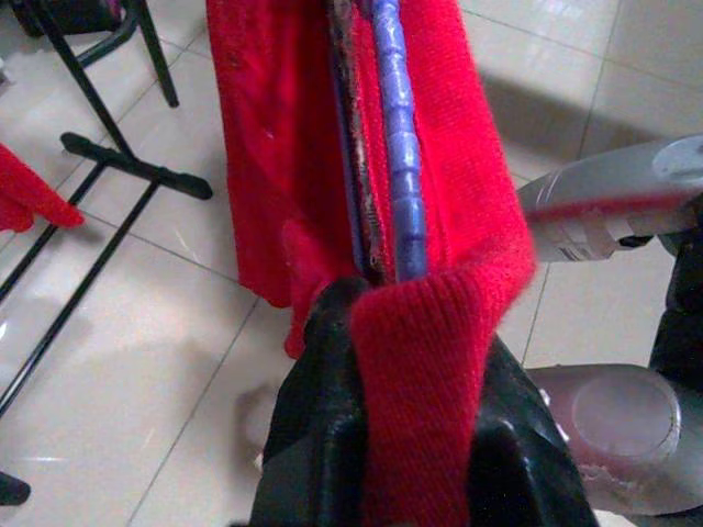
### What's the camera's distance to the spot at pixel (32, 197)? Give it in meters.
0.680 m.

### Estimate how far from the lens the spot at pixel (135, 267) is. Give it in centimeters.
93.0 cm.

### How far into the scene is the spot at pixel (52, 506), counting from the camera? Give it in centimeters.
75.9 cm.

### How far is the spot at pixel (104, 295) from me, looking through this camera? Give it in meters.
0.902 m.

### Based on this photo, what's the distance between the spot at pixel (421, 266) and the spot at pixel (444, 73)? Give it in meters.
0.042 m.

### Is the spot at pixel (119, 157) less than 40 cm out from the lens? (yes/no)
No.

